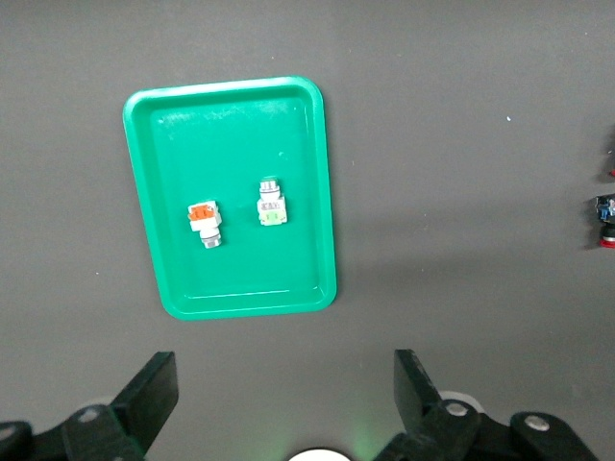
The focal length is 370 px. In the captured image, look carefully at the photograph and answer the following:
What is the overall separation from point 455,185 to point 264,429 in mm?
521

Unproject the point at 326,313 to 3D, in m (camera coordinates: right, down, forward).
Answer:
(0.025, 0.125, 0.592)

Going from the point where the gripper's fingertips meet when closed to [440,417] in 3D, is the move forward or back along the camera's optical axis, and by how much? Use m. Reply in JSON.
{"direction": "back", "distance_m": 0.062}

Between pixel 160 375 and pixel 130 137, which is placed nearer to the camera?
pixel 160 375

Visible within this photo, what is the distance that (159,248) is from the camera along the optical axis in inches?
21.03

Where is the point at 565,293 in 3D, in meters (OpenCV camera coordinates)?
(0.403, 0.093, 0.583)

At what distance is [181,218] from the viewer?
0.549 meters

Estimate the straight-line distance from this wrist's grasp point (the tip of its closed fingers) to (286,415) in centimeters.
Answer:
54.7

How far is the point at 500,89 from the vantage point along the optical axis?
500 mm

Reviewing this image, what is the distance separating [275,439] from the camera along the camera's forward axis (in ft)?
2.173

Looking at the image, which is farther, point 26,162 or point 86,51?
point 26,162

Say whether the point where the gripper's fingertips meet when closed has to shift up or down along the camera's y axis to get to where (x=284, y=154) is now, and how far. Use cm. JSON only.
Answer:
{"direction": "up", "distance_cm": 17.5}

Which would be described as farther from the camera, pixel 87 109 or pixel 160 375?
pixel 87 109

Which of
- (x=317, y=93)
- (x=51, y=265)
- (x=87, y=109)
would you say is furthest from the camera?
(x=51, y=265)

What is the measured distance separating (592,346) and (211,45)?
745 millimetres

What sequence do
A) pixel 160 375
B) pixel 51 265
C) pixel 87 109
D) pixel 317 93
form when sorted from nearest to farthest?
1. pixel 160 375
2. pixel 317 93
3. pixel 87 109
4. pixel 51 265

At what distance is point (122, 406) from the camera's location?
115 mm

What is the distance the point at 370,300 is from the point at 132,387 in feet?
1.613

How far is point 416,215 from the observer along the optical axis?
548 mm

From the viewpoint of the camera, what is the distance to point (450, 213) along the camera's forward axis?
21.54 inches

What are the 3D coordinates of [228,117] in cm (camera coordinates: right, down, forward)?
(-11.3, -16.1, 51.0)

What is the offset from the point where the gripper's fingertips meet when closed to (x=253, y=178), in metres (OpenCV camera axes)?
(-0.071, -0.143, 0.369)

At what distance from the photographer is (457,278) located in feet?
1.888

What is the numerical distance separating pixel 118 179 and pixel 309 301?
1.083ft

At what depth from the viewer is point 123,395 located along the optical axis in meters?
0.117

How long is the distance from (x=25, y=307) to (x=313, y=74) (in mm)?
575

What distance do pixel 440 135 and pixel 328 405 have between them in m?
0.476
